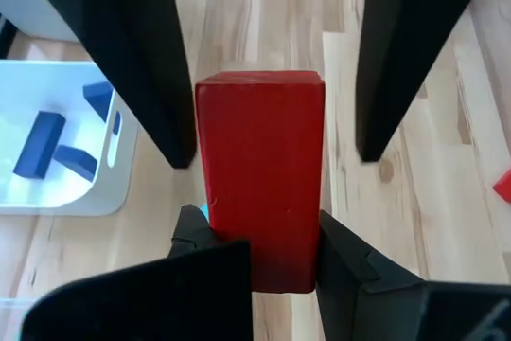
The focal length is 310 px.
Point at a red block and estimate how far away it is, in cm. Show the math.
Pixel: (260, 180)
Edge pixels: (205, 181), (320, 181)
Size in pixels = 320 - 205 = 115 px
Real size ≈ 2.9 cm
Depth = focal length · real size / size in pixels = 310 · 2.9 / 115 = 7.8 cm
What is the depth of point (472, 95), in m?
0.398
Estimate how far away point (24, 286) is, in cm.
29.6
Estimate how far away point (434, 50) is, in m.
0.063
